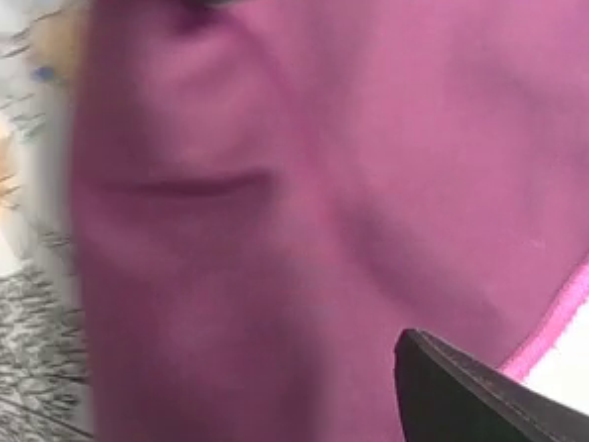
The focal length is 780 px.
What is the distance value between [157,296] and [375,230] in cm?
5.9

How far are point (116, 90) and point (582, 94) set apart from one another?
11.8 centimetres

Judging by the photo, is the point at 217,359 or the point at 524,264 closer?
the point at 217,359

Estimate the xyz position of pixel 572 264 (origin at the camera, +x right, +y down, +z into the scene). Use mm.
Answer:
(71, 12, 213)

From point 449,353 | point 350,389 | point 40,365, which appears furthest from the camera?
point 350,389

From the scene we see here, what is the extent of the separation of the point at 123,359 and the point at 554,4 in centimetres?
13.2

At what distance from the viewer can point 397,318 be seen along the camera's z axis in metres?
0.20

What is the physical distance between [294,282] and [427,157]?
50 mm

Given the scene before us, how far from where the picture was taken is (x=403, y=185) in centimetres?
19.6

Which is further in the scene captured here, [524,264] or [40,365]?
[524,264]

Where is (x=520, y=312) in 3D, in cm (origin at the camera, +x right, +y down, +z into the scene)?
(5.8, 2.4, 21.1)

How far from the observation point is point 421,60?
0.19 meters

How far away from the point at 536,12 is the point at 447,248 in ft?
0.20

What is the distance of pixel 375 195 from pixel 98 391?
0.265ft

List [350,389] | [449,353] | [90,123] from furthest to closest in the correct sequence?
[350,389] → [90,123] → [449,353]

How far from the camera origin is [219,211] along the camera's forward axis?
0.531 feet

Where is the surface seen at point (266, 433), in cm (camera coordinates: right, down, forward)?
(-0.6, 4.8, 17.4)

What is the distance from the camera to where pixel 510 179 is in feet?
0.67

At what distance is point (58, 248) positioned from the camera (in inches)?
6.90

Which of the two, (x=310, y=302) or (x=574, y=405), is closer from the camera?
(x=310, y=302)

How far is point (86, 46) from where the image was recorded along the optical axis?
0.508ft

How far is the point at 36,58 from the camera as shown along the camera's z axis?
0.547ft

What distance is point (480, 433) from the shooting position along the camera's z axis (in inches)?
4.33
